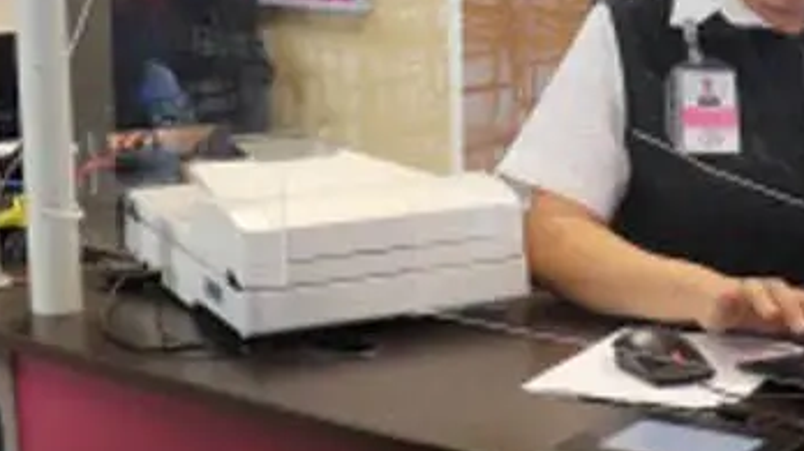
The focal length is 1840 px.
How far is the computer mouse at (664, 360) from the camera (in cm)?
173.3
